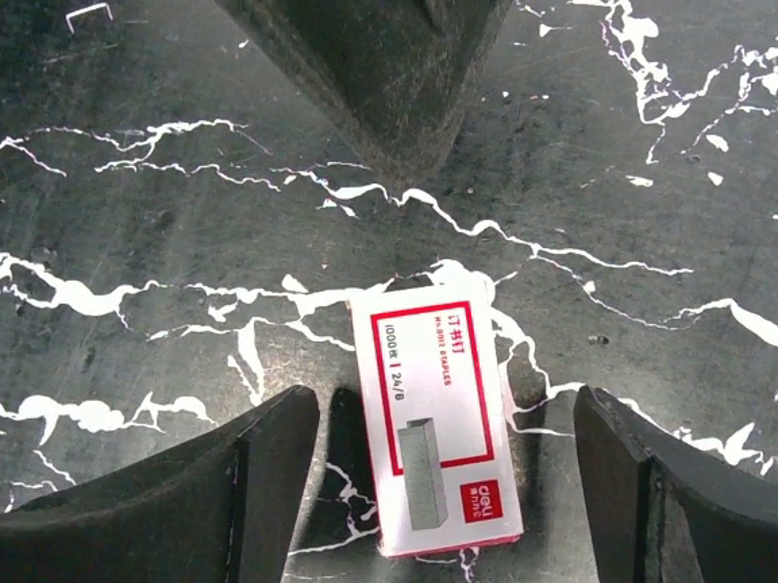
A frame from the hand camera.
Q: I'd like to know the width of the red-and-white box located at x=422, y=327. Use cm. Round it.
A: Roughly 4 centimeters.
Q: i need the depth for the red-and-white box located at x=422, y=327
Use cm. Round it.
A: Roughly 16 centimeters.
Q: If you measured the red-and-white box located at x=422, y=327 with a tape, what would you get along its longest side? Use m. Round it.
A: Roughly 0.07 meters.
